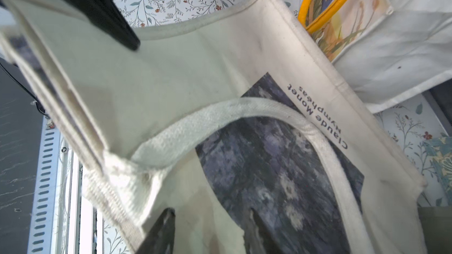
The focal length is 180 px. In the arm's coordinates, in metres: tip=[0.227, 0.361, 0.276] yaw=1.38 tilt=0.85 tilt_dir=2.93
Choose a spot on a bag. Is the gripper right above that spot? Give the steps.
Bag: at (389, 23)
Spot straight below the gripper: (208, 200)
Gap right in the image: about 0.192 m
Gap up in the image: about 0.172 m
Image right, in the arm's axes = (cos(yaw), sin(yaw)) = (cos(1.38), sin(1.38)) = (0.190, 0.982)
Image up, in the arm's axes = (-sin(yaw), cos(yaw)) = (-0.982, 0.190)
Move = gap right * image right + gap up * image up = 0.192 * (0.190, 0.982) + 0.172 * (-0.982, 0.190) = (-0.132, 0.221) m
Target = tip + move = (0.227, 0.361) + (-0.132, 0.221) = (0.095, 0.582) m
Length of the move = sqrt((-0.132)^2 + 0.221^2) = 0.257 m
Lined up (within 0.02 m)? 0.257 >= 0.02, so no
